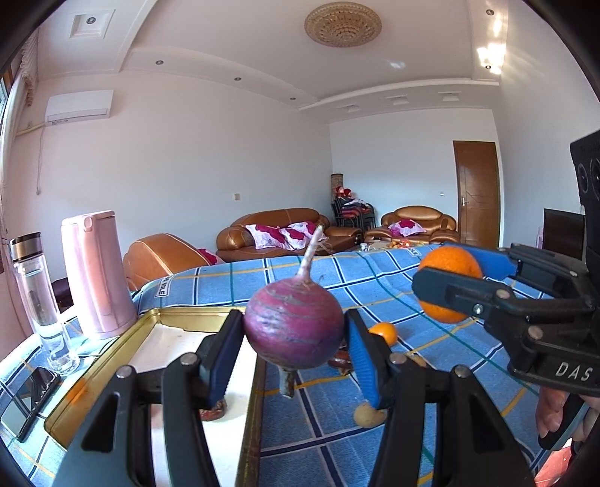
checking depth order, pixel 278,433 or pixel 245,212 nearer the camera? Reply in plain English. Of pixel 278,433 and pixel 245,212, the one in front from the camera's view is pixel 278,433.
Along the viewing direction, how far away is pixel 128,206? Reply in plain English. From the viewpoint of this photo, pixel 128,206 is 187 centimeters away.
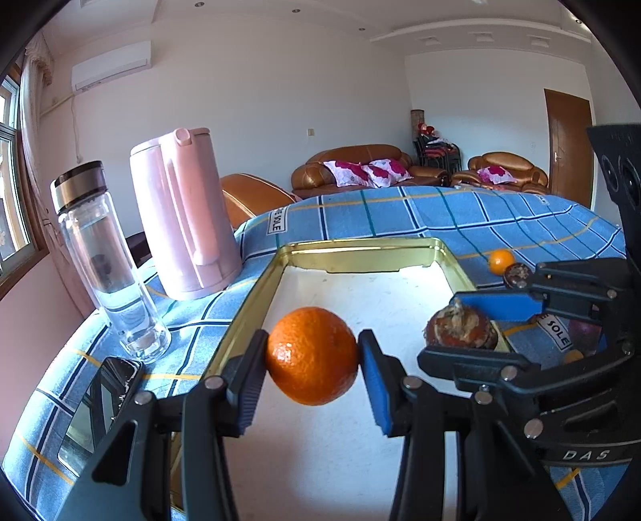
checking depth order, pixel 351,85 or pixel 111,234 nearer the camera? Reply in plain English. Of pixel 351,85 and pixel 111,234, the one in front from the camera's view is pixel 111,234.
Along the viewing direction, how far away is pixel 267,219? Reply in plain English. From the viewpoint of this photo, pixel 267,219 is 43 centimeters away.
